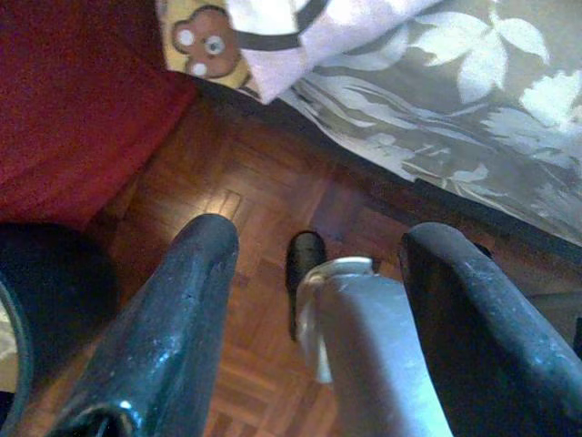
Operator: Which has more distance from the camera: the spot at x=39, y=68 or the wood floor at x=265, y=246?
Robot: The wood floor at x=265, y=246
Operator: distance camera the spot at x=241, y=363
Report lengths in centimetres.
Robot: 65.8 centimeters
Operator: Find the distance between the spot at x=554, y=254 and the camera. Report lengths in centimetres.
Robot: 65.1 centimeters
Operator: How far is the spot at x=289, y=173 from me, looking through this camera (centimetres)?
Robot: 64.5 centimeters
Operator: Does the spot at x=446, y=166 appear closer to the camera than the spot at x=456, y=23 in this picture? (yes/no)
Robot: No
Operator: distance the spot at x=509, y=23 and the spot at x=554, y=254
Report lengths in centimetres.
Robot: 56.7 centimeters
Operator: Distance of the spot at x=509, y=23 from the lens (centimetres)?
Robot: 23.3 centimeters
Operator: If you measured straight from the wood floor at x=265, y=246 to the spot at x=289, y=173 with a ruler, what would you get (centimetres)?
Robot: 13.5 centimeters
